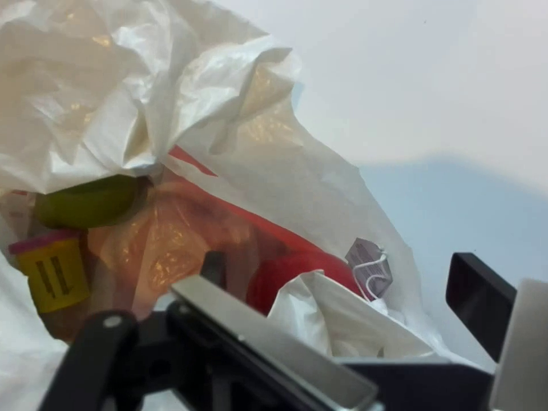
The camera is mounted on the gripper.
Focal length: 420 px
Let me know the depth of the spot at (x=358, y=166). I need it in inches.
Estimated at 12.0 inches.
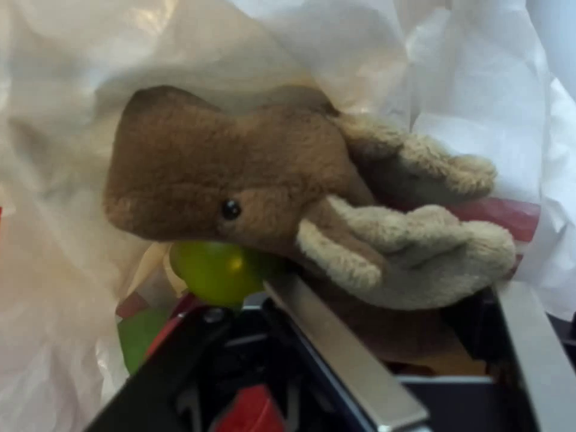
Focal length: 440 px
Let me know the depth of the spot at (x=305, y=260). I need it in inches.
Estimated at 4.6 inches.
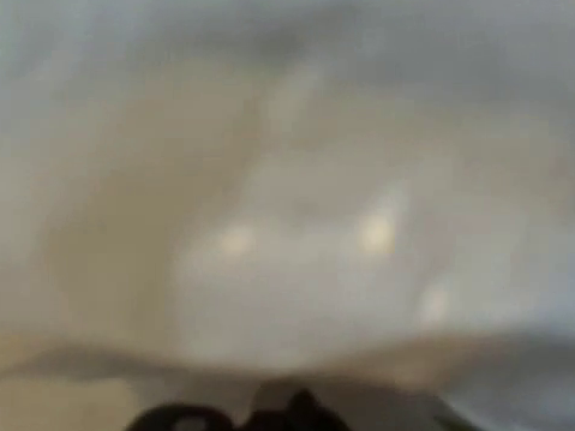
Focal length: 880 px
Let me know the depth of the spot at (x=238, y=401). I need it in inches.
Estimated at 5.8 inches.
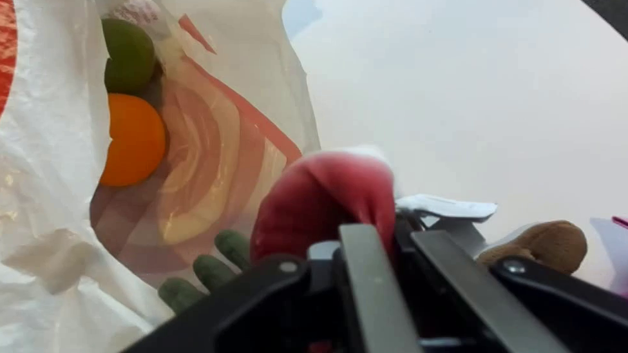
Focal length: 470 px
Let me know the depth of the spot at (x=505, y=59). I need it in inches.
Estimated at 15.5 inches.
